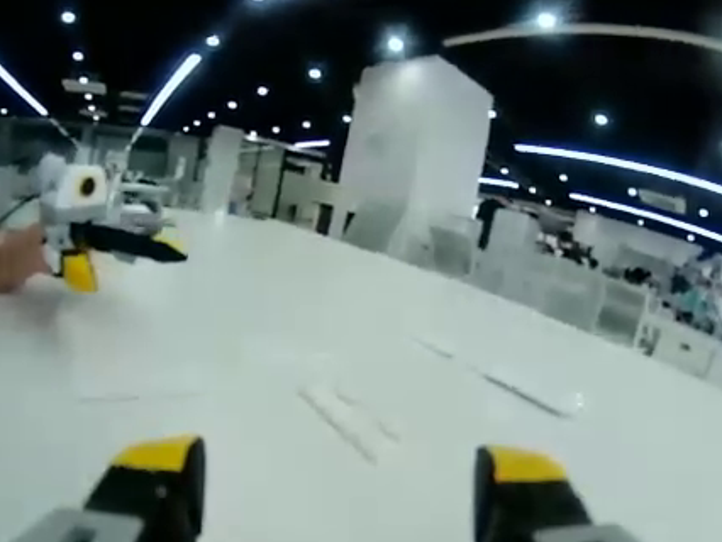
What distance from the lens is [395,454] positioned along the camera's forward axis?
0.758 ft

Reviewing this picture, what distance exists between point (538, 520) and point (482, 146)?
12.527 ft

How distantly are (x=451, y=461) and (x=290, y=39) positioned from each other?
3.874 meters

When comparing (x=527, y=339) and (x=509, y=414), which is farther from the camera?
(x=527, y=339)

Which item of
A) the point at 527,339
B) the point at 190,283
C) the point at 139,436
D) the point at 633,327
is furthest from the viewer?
the point at 633,327

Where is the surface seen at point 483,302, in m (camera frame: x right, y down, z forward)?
(0.330, 0.083, 0.916)

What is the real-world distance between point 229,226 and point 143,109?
4908 millimetres

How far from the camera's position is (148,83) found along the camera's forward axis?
3.927m

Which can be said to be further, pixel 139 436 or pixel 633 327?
pixel 633 327

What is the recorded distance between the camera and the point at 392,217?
5.931 feet

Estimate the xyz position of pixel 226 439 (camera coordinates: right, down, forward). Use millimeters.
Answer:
(-87, 111, 203)

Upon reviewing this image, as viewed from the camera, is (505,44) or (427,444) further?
(505,44)

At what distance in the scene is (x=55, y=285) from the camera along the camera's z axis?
33.9cm

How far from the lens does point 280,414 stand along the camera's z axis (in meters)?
0.251

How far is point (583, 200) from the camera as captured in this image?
16.515 ft

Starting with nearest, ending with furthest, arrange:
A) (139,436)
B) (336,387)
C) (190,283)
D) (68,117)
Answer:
(139,436) → (336,387) → (190,283) → (68,117)

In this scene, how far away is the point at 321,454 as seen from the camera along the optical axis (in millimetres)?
214

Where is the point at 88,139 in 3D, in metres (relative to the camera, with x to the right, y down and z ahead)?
(-4.321, -2.172, 4.221)

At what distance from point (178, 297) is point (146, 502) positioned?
0.421 meters

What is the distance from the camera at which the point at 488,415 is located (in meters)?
0.314

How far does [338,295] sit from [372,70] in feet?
10.999

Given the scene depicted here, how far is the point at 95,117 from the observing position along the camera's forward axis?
425.4 centimetres

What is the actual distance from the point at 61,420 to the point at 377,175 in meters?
3.177
